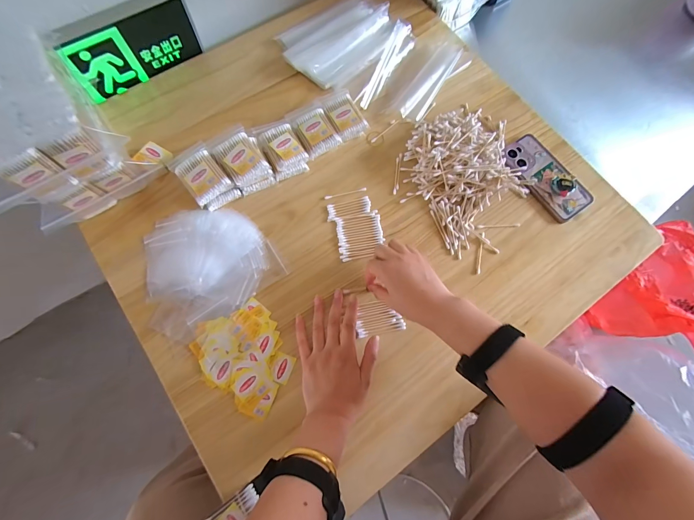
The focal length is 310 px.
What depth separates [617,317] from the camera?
0.831 m

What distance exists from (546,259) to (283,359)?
0.440m

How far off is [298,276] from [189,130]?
33.6cm

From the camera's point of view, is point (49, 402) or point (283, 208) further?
point (49, 402)

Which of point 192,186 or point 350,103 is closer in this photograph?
point 192,186

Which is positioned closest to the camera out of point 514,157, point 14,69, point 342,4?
point 14,69

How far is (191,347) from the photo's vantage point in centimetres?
45.3

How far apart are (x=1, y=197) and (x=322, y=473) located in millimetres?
497

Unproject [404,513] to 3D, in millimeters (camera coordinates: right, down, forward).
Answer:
(150, 658, 817)

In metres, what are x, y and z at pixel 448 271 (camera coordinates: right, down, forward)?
(0.160, 0.018, 0.497)

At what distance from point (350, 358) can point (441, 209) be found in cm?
28.0

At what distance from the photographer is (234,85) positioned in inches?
22.93

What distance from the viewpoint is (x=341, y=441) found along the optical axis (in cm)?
38.6

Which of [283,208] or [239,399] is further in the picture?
[283,208]

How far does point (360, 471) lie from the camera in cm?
42.6

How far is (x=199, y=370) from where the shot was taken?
449mm

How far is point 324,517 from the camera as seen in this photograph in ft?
0.995

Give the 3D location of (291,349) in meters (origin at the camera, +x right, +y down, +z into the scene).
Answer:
(-0.081, 0.130, 0.459)

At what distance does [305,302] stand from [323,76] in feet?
1.336

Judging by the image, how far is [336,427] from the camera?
1.284 ft

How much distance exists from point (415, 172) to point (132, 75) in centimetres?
52.3

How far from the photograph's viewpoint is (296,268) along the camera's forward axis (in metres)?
0.493

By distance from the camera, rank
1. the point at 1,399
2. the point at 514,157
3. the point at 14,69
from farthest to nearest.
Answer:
the point at 1,399 → the point at 514,157 → the point at 14,69
